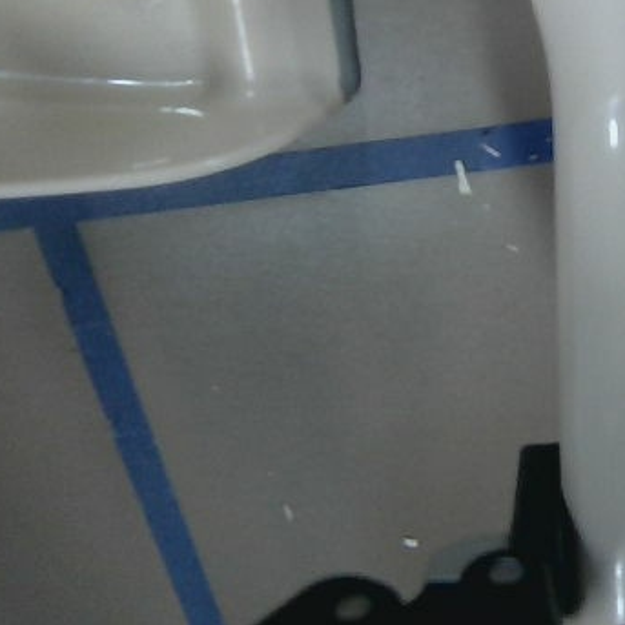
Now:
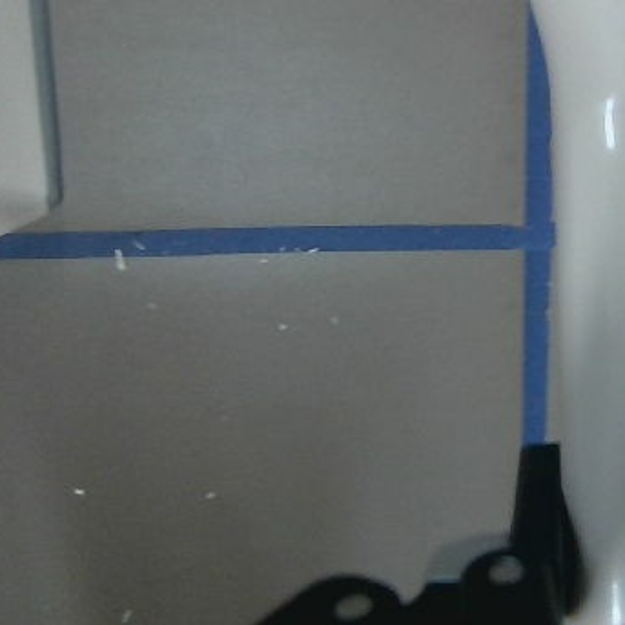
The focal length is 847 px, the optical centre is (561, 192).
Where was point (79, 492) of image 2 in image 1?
[405, 546]
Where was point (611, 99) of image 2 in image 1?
moved
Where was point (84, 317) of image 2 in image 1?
[407, 280]
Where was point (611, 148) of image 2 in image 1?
moved
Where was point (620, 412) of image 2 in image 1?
moved
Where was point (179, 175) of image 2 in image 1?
hidden
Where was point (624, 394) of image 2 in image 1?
moved
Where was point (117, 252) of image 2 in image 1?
[456, 167]
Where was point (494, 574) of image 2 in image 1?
on the gripper
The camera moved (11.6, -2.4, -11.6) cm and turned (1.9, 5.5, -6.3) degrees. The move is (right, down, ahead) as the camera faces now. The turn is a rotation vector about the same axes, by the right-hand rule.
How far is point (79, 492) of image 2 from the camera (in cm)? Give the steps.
Same point in image 1: (405, 546)
Lens distortion: small
With the camera's turn undone = (405, 546) rotated by (-1.9, -5.5, 6.3) degrees = (275, 564)
Parallax in x = 275 - 79 = 196 px
Pixels from centre = 275 - 561 = -286 px
Depth = (focal length * move right - pixels from centre * move ahead) / parallax = (847 * 11.6 - (-286) * (-11.6)) / 196 = (9825.2 - 3317.6) / 196 = 6507.6 / 196 = 33.2 cm
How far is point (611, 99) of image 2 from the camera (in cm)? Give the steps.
Same point in image 1: it moved, so can't triangulate
Estimated depth ~ 12.5 cm
